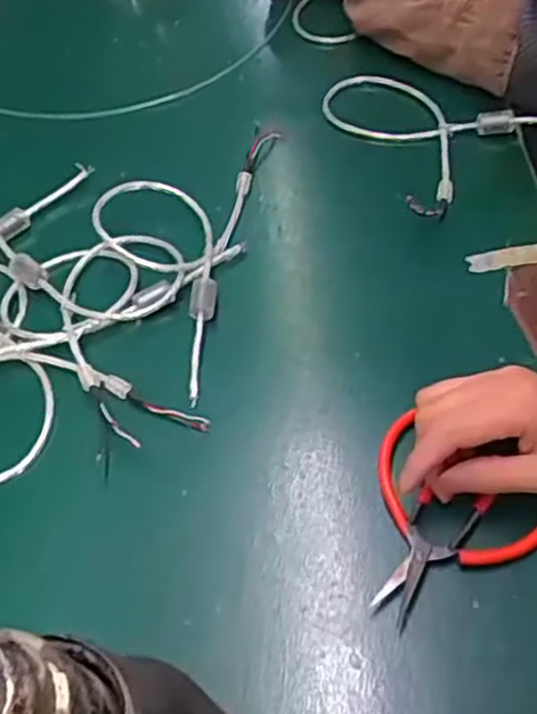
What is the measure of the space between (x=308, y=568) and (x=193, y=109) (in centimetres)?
40.7

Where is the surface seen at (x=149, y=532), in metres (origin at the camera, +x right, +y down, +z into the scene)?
(-0.065, 0.096, 0.427)

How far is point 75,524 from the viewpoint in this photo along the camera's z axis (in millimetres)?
435

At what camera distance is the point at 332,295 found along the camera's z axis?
0.499m

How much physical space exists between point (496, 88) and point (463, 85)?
0.086 feet

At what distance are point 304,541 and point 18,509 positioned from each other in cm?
16.3

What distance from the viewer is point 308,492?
0.425 metres

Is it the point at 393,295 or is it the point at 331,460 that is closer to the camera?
the point at 331,460

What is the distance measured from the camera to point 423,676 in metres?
0.368

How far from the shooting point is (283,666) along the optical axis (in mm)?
379

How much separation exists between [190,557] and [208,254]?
199mm

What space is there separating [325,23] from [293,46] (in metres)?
0.033

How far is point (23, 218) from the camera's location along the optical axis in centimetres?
54.8

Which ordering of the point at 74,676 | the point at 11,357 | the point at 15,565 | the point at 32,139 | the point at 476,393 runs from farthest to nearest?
the point at 32,139 > the point at 11,357 > the point at 15,565 > the point at 476,393 > the point at 74,676

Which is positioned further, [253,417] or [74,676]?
[253,417]

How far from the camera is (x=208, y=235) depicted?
0.516m

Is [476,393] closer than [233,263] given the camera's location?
Yes

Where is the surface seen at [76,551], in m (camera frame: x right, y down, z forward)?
(-0.104, 0.106, 0.426)

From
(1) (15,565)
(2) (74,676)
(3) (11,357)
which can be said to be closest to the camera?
(2) (74,676)

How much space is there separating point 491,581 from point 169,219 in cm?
31.2

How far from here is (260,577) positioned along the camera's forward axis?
1.329ft

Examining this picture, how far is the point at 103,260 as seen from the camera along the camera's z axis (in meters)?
0.531

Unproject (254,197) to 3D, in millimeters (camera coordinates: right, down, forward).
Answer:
(-10, -116, 551)
